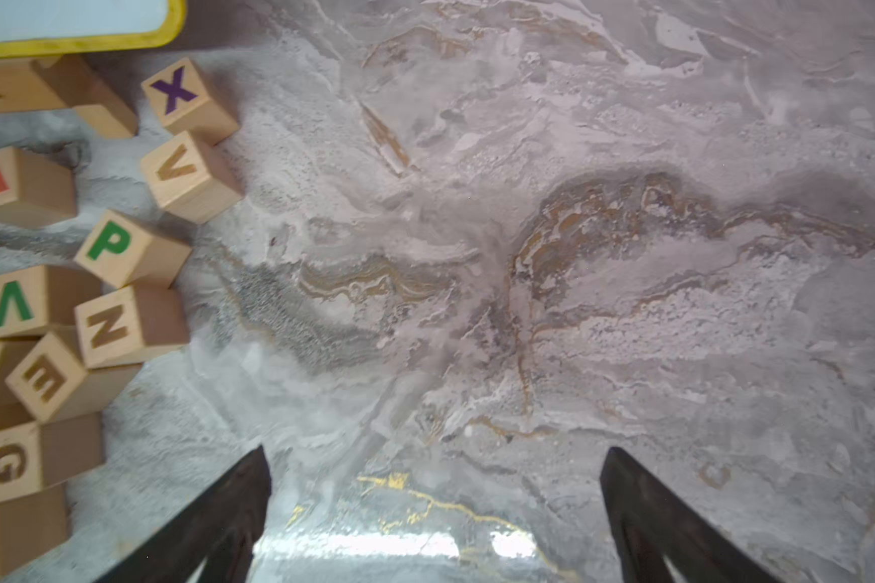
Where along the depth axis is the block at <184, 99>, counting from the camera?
about 18 cm
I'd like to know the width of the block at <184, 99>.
about 3 cm
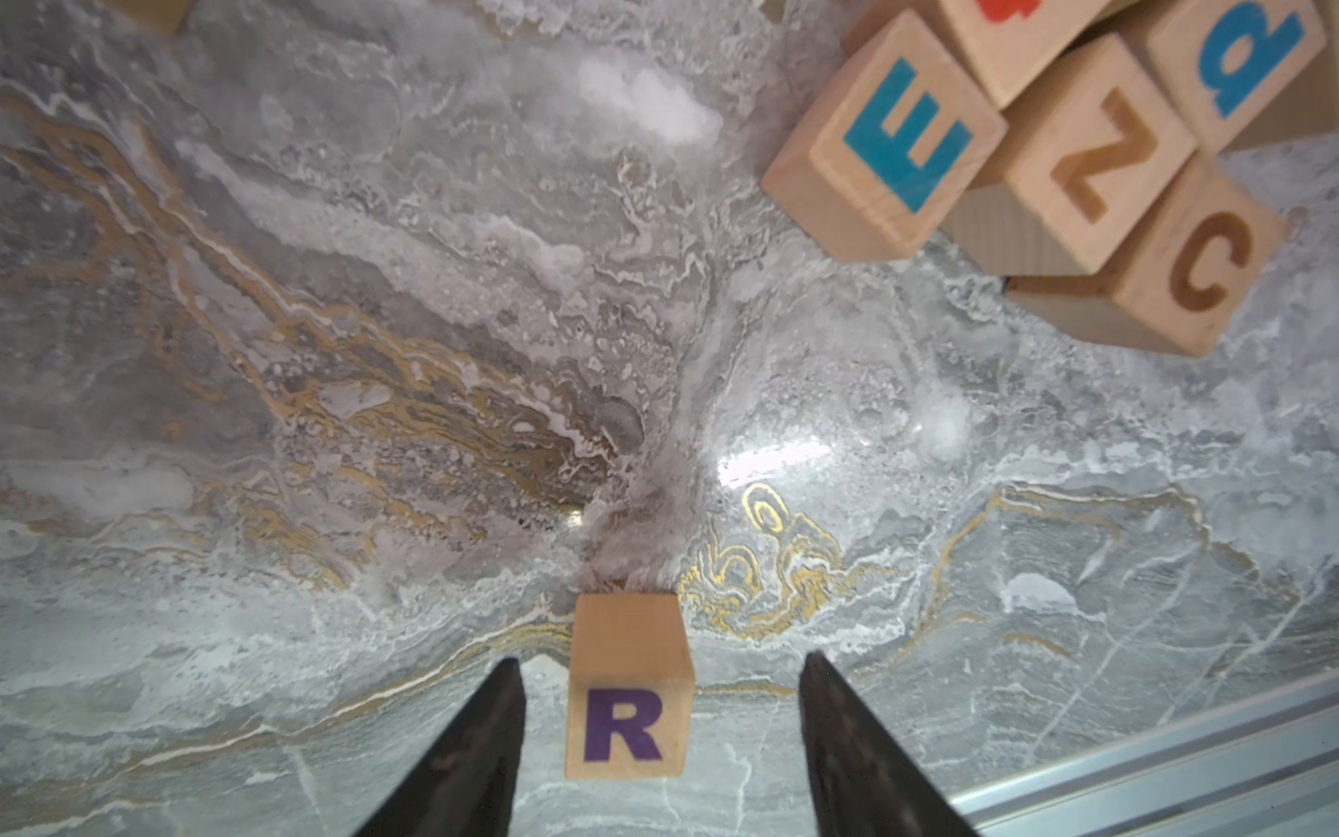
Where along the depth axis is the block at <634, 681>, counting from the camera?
about 11 cm
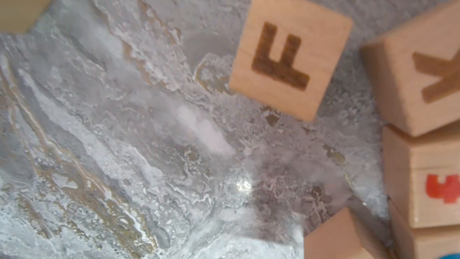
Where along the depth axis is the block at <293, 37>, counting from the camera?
about 7 cm
